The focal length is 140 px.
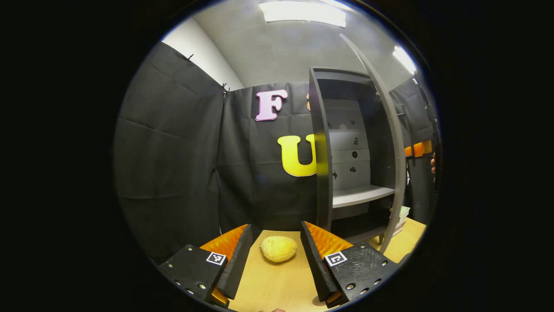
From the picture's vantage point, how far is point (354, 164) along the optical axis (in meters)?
0.741

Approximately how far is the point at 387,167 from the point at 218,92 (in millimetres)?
1487

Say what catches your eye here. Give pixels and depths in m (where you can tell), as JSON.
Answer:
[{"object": "desk", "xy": [277, 286]}, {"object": "open cabinet", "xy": [346, 151], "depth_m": 0.741}, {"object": "yellow lemon-like fruit", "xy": [278, 248], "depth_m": 0.502}, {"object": "shelf", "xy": [362, 195], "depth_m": 0.490}]

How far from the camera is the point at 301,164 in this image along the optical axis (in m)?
0.912

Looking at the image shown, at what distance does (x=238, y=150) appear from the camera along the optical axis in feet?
3.334

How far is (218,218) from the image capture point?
0.929 metres

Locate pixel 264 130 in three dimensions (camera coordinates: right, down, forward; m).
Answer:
(-0.078, -0.233, 1.005)

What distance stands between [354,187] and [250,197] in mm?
708

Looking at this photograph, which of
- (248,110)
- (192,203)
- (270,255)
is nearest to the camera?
(270,255)

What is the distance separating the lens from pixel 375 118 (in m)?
0.605

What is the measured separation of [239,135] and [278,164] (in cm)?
39.4

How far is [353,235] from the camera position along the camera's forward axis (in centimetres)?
46.9

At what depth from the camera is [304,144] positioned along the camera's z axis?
92.3 cm

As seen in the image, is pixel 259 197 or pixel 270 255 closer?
pixel 270 255

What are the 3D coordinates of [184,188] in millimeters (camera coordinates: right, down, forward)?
(-565, 215, 708)

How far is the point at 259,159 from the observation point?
972 mm

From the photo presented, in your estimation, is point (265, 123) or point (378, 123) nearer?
point (378, 123)

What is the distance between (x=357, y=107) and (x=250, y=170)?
0.889 m
